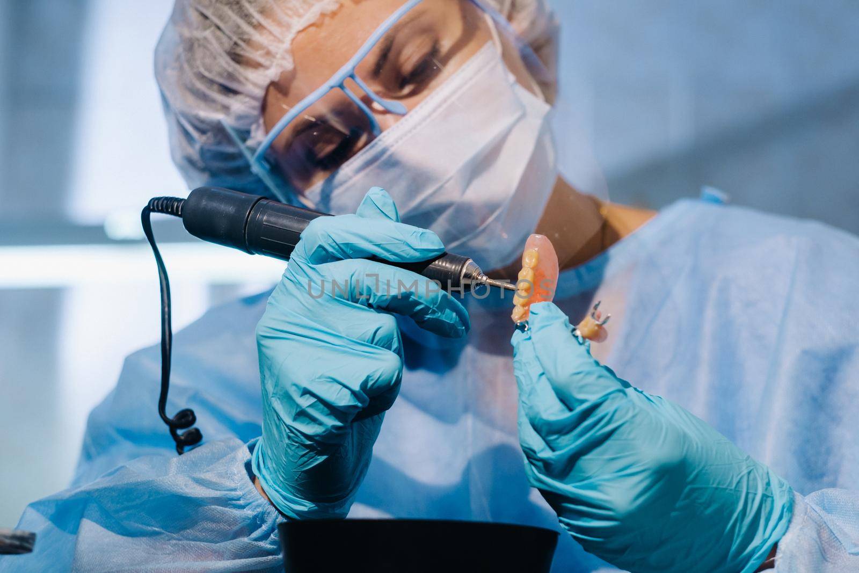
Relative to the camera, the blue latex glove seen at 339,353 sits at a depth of 16.2 inches.
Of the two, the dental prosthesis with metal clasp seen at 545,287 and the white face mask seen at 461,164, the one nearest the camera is the dental prosthesis with metal clasp.
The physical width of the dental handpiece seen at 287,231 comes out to 1.1 inches.
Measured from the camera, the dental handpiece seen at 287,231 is 17.4 inches away.
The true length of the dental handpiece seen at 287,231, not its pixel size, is 7.3 inches.
